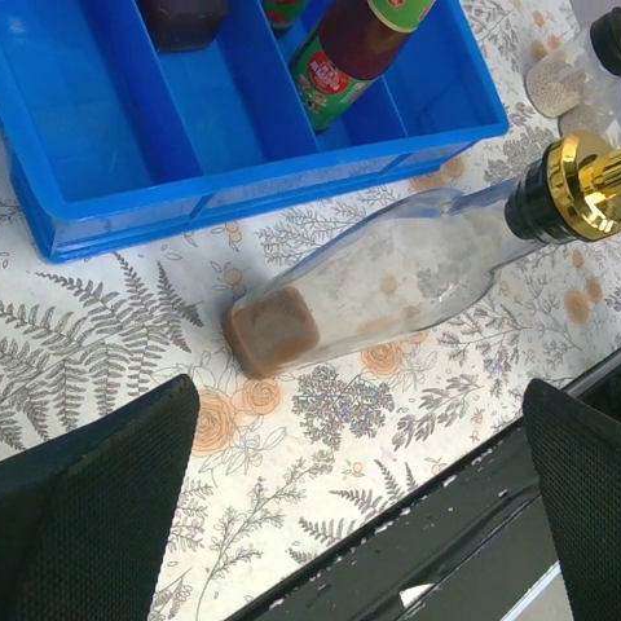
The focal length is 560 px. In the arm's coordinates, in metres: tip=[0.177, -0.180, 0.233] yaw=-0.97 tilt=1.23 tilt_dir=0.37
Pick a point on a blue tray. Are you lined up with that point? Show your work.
Blue tray: at (163, 142)
Where the gripper would land if lowered straight down: (162, 437)
Gap right in the picture ≈ -0.026 m
Gap up in the picture ≈ 0.174 m
Picture right, in the arm's axes = (cos(yaw), sin(yaw)) = (cos(-0.97), sin(-0.97)) = (0.565, -0.825)
Picture up, in the arm's axes = (-sin(yaw), cos(yaw)) = (0.825, 0.565)
Move = gap right × picture right + gap up × picture up = -0.026 × (0.565, -0.825) + 0.174 × (0.825, 0.565) = (0.129, 0.120) m
New position = tip + move = (0.177, -0.180) + (0.129, 0.120) = (0.306, -0.060) m
Distance to move = √(0.129² + 0.120²) = 0.176 m
Lined up (within 0.02 m)? 0.176 ≥ 0.02, so no
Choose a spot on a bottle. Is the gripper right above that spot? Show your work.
Bottle: at (406, 268)
Where the gripper would land if lowered straight down: (162, 437)
Gap right in the picture ≈ 0.047 m
Gap up in the picture ≈ 0.058 m
Picture right, in the arm's axes = (cos(yaw), sin(yaw)) = (cos(-0.97), sin(-0.97)) = (0.565, -0.825)
Picture up, in the arm's axes = (-sin(yaw), cos(yaw)) = (0.825, 0.565)
Move = gap right × picture right + gap up × picture up = 0.047 × (0.565, -0.825) + 0.058 × (0.825, 0.565) = (0.074, -0.006) m
New position = tip + move = (0.177, -0.180) + (0.074, -0.006) = (0.251, -0.186) m
Distance to move = √(0.074² + (-0.006)²) = 0.074 m
Lined up (within 0.02 m)? 0.074 ≥ 0.02, so no
